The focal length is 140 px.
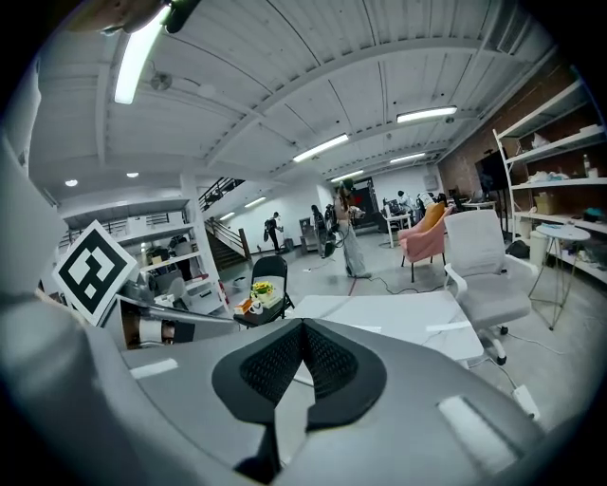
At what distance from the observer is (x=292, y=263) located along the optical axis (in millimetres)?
4224

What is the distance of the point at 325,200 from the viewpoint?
5233mm

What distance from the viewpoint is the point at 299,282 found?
2.690 meters

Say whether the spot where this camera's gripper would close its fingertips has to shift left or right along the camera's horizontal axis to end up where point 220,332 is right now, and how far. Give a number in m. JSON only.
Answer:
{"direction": "left", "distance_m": 0.083}

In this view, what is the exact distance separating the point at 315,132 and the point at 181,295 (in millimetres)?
3548

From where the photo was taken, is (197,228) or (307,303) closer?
(307,303)

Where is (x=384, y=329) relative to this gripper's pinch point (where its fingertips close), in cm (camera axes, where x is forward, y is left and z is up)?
(46.3, -38.7, -33.8)

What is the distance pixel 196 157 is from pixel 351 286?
367.2 centimetres

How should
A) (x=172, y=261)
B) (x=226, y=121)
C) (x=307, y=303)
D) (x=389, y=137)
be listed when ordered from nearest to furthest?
(x=307, y=303) → (x=172, y=261) → (x=226, y=121) → (x=389, y=137)

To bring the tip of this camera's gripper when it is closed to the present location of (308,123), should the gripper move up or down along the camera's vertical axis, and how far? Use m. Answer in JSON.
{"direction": "up", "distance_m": 2.381}

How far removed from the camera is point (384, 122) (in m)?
2.340

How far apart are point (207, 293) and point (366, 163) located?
5797mm

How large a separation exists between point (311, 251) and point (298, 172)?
9.237 ft

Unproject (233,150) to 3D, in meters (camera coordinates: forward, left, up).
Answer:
(2.461, 1.453, 2.002)

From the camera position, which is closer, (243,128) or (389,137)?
(243,128)

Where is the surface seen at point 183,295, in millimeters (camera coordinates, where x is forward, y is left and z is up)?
(1169, 1233, -497)

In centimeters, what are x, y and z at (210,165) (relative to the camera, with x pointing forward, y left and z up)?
(234.8, 188.7, 163.9)

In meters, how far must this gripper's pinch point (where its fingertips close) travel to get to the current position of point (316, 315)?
0.821

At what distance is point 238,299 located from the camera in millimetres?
2457

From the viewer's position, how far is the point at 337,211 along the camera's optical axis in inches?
83.38

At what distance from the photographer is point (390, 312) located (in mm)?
665

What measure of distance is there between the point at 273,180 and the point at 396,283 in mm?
4270

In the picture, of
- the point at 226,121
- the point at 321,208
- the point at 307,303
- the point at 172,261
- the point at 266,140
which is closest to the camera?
the point at 307,303

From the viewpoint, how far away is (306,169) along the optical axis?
14.552ft

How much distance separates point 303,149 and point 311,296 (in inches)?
136.36

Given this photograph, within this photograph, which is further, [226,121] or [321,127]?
[321,127]

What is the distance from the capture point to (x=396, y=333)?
520 millimetres
